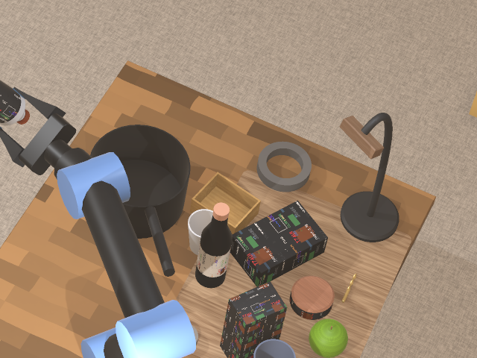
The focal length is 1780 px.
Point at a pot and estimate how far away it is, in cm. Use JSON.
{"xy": [150, 180], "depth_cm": 362.1}
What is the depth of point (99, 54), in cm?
478.0
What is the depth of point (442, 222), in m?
4.579
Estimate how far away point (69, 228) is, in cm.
353.9
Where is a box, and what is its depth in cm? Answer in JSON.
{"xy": [278, 244], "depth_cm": 350.1}
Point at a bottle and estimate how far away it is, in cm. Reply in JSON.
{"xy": [215, 249], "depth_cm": 337.9}
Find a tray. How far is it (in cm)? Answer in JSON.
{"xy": [229, 195], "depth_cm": 362.0}
